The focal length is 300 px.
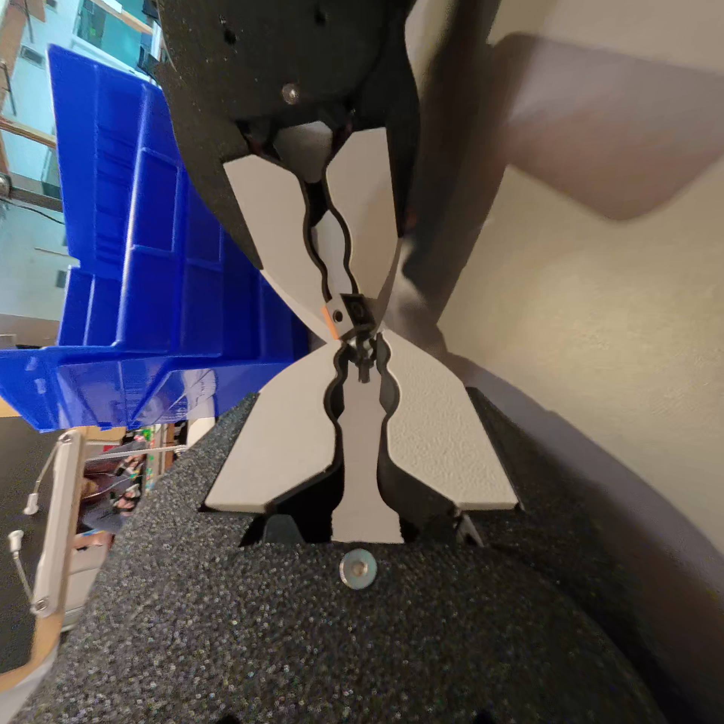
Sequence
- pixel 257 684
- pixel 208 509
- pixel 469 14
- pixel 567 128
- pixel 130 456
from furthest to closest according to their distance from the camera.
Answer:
pixel 130 456 > pixel 469 14 > pixel 567 128 > pixel 208 509 > pixel 257 684

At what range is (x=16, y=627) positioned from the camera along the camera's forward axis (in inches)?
13.52

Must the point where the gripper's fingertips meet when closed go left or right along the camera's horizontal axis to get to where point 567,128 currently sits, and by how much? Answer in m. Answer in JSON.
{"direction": "right", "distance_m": 0.084}

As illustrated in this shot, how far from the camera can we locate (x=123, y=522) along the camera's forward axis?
68.71 inches

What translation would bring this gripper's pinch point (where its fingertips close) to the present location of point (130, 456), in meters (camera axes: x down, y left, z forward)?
(0.592, 1.425, 1.728)

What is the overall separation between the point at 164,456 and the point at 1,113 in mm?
6671

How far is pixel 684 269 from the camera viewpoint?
0.308 feet

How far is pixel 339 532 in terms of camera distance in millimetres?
208

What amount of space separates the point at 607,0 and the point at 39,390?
0.35 m

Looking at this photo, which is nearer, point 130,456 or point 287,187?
point 287,187

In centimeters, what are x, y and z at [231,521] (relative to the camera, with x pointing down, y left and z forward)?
(3.2, 2.6, 6.0)

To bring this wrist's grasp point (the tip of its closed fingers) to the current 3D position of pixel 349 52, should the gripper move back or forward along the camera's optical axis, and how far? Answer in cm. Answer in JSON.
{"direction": "back", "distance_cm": 4.0}

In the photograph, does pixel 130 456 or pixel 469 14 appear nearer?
pixel 469 14

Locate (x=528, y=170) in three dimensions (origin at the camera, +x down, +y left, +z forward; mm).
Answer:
(-84, -73, 133)

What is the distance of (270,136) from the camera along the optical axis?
11.7 centimetres

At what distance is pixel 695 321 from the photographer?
0.09 meters

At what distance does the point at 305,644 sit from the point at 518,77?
21.3 cm

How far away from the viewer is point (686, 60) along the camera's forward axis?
0.10 meters

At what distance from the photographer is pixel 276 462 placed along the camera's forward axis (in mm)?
72

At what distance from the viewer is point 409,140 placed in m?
0.12

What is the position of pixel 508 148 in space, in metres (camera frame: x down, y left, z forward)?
(-0.099, -0.068, 0.141)

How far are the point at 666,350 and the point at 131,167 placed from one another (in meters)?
0.38

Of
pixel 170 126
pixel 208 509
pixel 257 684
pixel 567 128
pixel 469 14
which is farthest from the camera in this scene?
pixel 170 126

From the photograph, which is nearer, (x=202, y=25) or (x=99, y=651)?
(x=99, y=651)

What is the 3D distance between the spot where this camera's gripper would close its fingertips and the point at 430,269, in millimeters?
63

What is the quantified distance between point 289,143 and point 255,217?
0.04 metres

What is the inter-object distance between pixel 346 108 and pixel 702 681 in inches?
8.48
